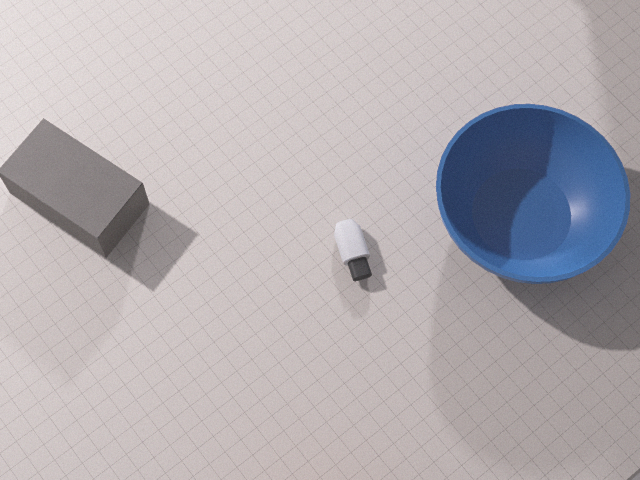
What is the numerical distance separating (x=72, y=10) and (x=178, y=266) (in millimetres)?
204

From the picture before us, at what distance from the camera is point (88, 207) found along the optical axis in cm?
67.6

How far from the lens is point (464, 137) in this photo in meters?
0.696

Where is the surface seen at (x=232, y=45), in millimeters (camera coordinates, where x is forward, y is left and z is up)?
(758, 60, 133)

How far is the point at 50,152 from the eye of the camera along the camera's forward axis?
0.689 meters

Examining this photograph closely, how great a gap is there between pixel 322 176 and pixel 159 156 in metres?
0.107

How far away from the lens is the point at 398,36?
76.3cm

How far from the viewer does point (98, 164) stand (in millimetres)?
687

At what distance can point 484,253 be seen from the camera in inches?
27.36

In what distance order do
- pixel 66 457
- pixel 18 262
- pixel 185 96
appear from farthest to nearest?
pixel 185 96 → pixel 18 262 → pixel 66 457

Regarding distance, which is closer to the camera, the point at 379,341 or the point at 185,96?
the point at 379,341

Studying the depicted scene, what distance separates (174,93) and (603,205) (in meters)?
0.289

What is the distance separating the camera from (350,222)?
2.295 ft

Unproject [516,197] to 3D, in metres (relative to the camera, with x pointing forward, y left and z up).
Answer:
(0.716, -0.127, 0.027)

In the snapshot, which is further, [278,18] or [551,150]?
[278,18]

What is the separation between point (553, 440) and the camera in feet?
2.175

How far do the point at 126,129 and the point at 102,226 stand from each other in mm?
90
